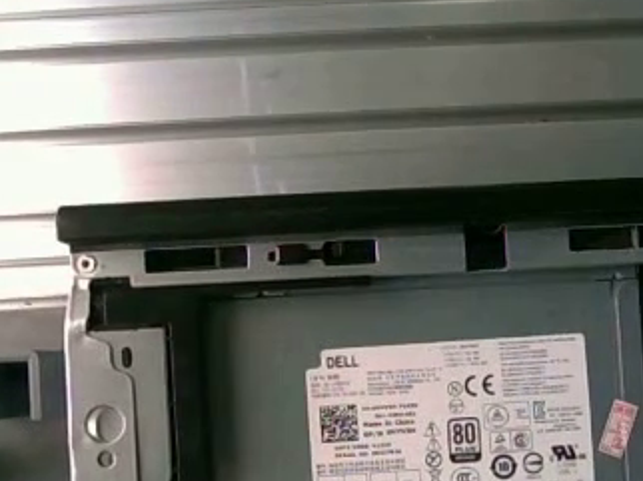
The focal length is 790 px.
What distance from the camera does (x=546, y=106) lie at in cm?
38.1

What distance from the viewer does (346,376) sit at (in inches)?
8.31

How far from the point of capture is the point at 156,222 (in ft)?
0.665

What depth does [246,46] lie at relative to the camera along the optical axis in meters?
0.385

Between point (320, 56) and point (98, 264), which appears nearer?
point (98, 264)

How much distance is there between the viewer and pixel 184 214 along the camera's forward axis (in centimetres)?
20.3

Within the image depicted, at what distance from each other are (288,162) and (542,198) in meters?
0.187

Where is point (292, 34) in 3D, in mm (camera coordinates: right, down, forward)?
(-13, -96, 386)

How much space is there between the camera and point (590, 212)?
0.206 meters

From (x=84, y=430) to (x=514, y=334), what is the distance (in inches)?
4.55

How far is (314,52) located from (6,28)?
14.5 centimetres

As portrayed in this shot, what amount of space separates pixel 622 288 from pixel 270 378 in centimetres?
9.9

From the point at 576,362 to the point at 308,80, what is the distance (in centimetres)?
21.5

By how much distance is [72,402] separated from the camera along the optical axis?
0.646ft

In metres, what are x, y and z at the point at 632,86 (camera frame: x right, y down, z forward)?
(0.148, -0.073, 0.383)

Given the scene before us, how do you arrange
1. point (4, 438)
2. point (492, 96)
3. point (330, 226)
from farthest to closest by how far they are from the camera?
point (492, 96) > point (4, 438) > point (330, 226)

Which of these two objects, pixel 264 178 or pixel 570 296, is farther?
pixel 264 178

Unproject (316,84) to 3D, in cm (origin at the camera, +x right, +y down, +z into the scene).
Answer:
(-0.2, -7.2, 38.2)

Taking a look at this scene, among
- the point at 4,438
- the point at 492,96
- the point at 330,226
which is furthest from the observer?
the point at 492,96

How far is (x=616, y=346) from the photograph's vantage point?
21.3 centimetres

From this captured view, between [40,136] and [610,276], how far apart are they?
0.273 metres

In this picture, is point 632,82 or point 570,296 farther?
point 632,82

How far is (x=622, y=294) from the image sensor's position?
0.215 meters
